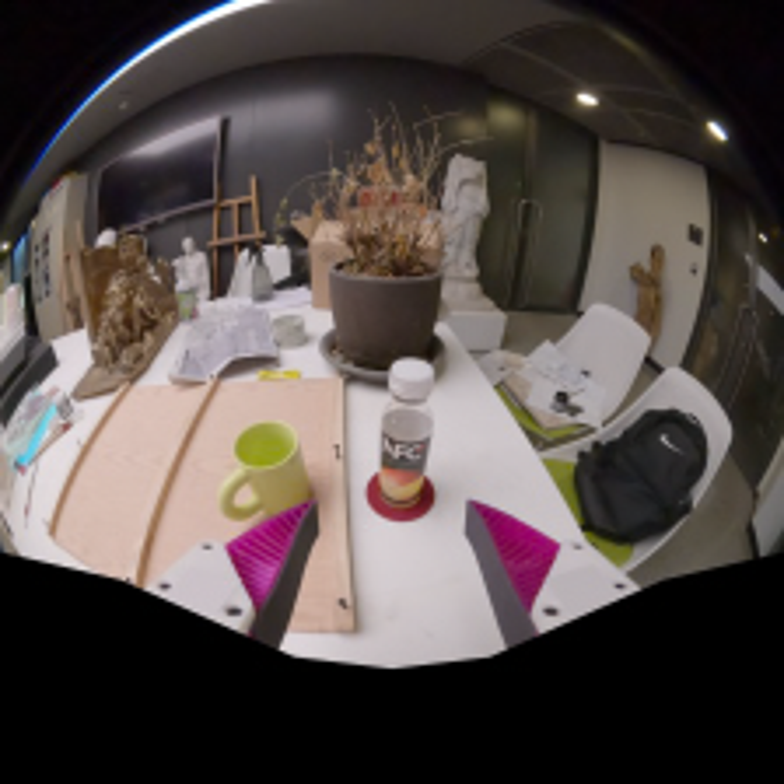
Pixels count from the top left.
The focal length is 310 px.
**I need to know which is nearer the camera, the black bag near [635, 484] or the green cup near [260, 446].**
the green cup

**Can I get the width of the bottle near [407, 421]? Report lengths in inches.**
1.7 inches

**Which is closer to the camera if you compare the red coaster near [425, 502] and the large potted dry plant near [386, 299]?**
the red coaster

**Find the depth of the bottle near [407, 421]. Report lengths in inches.**
11.1 inches

